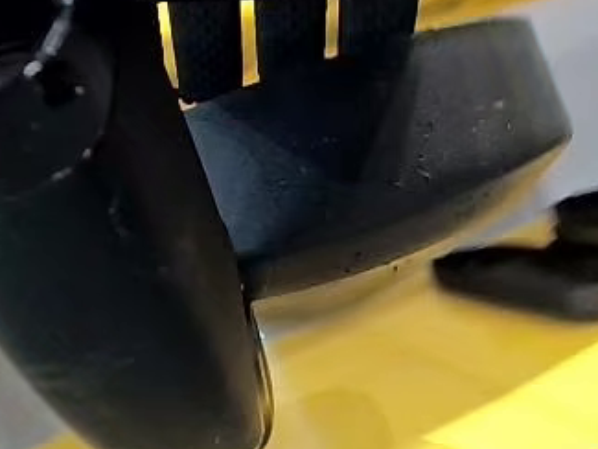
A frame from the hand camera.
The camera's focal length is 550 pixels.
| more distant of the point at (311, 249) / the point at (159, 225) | The point at (311, 249) |
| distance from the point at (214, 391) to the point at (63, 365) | 2.4 centimeters |
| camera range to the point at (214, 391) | 8.8 centimeters |
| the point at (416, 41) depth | 10.1 centimeters |
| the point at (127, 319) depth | 7.5 centimeters |
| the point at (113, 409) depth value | 8.3 centimeters |
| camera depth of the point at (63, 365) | 7.5 centimeters |
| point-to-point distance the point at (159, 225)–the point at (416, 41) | 5.9 centimeters |
